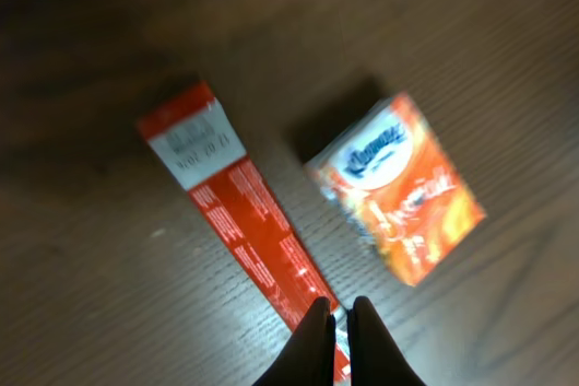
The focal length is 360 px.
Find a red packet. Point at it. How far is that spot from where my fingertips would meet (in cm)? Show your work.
Where the fingertips would meet: pixel (336, 315), depth ≈ 9.5 cm
Red packet: pixel (186, 129), depth ≈ 14.7 cm
Forward = object depth - fingertip depth = 14.7 - 9.5 = 5.2 cm
Right of the fingertips ≈ -6.3 cm
Down from the fingertips ≈ -5.9 cm
Total distance = sqrt(forward^2 + right^2 + down^2) = sqrt(5.2^2 + (-6.3)^2 + (-5.9)^2) = 10.1 cm
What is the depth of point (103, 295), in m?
0.150
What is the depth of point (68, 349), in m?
0.148
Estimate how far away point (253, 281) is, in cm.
16.2
